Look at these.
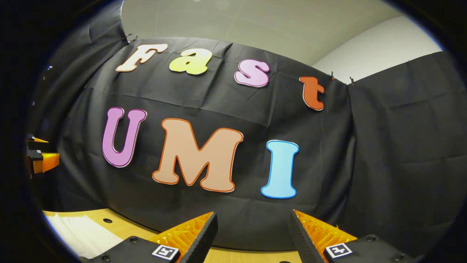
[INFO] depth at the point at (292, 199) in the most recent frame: 55.4 cm
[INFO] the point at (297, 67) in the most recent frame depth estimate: 84.0 cm
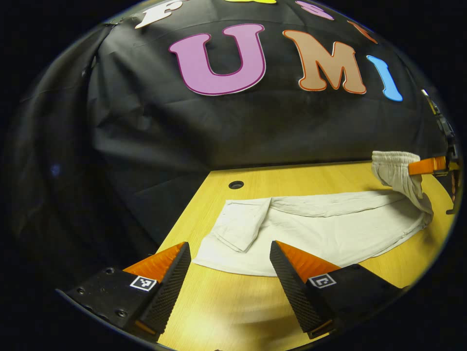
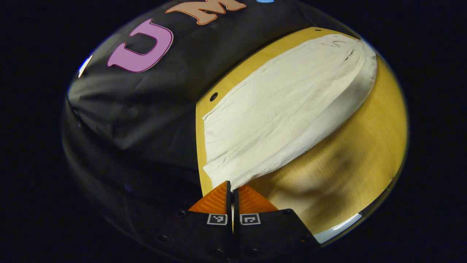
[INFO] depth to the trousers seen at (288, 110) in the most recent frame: 21.0 cm
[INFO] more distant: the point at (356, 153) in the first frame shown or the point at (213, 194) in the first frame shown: the point at (356, 153) in the first frame shown
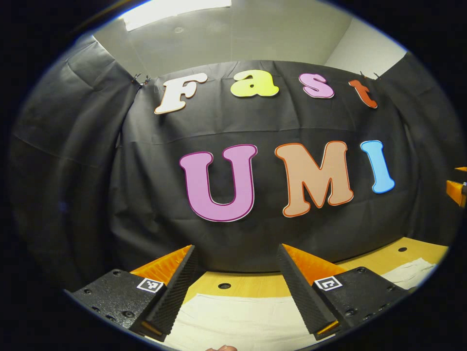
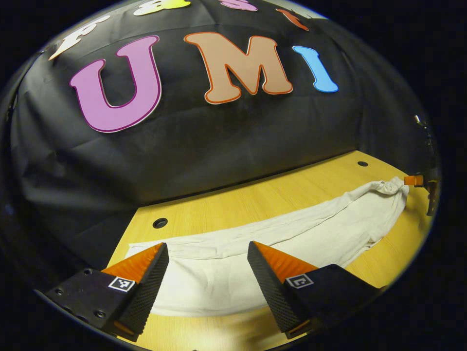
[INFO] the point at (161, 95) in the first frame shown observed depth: 67.5 cm
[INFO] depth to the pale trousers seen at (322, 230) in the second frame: 27.4 cm
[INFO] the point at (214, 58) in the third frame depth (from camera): 46.1 cm
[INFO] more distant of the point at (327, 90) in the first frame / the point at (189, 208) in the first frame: the point at (327, 90) in the first frame
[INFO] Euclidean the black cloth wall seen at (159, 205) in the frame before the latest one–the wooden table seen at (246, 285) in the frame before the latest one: 54.8 cm
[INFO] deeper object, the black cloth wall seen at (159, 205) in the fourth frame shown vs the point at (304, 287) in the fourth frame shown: the black cloth wall seen at (159, 205) in the fourth frame shown
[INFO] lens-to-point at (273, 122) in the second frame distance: 48.1 cm
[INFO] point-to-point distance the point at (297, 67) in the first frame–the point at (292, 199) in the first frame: 87.5 cm
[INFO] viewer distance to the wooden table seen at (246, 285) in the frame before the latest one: 49.4 cm
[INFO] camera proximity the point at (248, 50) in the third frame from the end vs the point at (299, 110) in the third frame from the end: the point at (299, 110) in the third frame from the end
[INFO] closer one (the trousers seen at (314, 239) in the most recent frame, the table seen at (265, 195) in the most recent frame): the trousers
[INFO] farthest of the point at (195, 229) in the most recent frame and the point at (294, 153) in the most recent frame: the point at (294, 153) in the most recent frame
